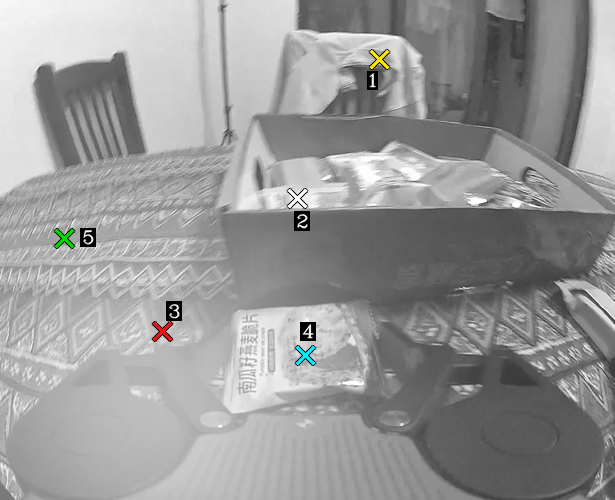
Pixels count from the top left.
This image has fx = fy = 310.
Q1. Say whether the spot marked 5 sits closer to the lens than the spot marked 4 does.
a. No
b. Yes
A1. a.

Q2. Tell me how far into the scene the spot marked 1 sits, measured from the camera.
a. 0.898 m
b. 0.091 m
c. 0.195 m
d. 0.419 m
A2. a.

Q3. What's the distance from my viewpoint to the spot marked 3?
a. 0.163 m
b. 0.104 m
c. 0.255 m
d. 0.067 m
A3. a.

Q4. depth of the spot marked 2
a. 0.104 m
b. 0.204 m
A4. b.

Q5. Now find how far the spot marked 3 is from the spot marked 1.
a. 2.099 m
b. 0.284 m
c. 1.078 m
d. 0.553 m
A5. c.

